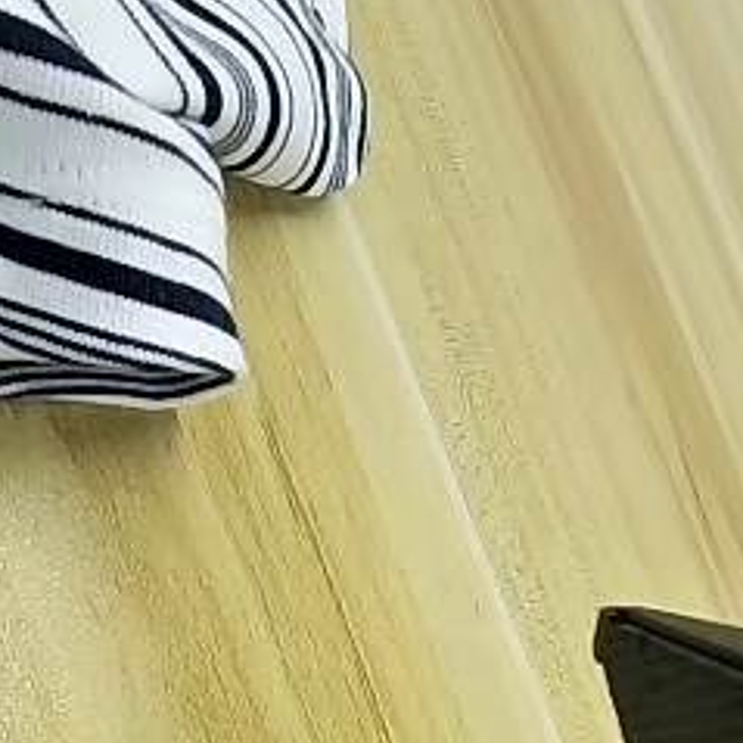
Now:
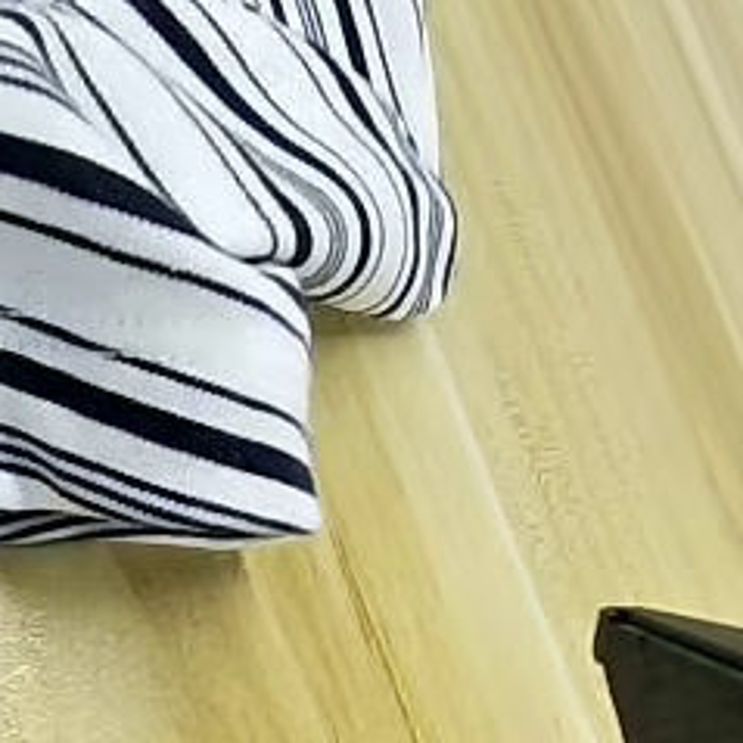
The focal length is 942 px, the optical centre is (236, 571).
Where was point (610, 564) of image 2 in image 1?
[533, 466]
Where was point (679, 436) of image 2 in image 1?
[603, 351]
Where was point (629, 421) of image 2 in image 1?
[554, 333]
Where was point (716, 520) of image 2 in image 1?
[637, 432]
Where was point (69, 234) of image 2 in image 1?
out of view
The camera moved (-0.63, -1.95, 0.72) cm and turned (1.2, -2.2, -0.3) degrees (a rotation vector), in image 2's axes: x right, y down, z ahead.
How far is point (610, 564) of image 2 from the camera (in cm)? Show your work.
Same point in image 1: (533, 466)
Lens distortion: small
Corrected for the turn = (533, 466) rotated by (-1.2, 2.2, 0.3) degrees = (573, 486)
Shift in y = 486 − 564 = -78 px
Pixels from centre = 486 − 571 = -85 px
Depth = (focal length × move down − pixels from centre × move ahead) / shift = (942 × (-1.95) − (-85) × 0.72) / (-78) = (-1836.9 − (-61.2)) / (-78) = -1775.7 / (-78) = 22.8 cm
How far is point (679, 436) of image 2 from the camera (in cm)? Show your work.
Same point in image 1: (603, 351)
Lens distortion: small
Corrected for the turn = (603, 351) rotated by (-1.2, 2.2, 0.3) degrees = (645, 370)
Shift in y = 370 − 436 = -66 px
Pixels from centre = 370 − 571 = -201 px
Depth = (focal length × move down − pixels from centre × move ahead) / shift = (942 × (-1.95) − (-201) × 0.72) / (-66) = (-1836.9 − (-144.72)) / (-66) = -1692.18 / (-66) = 25.6 cm
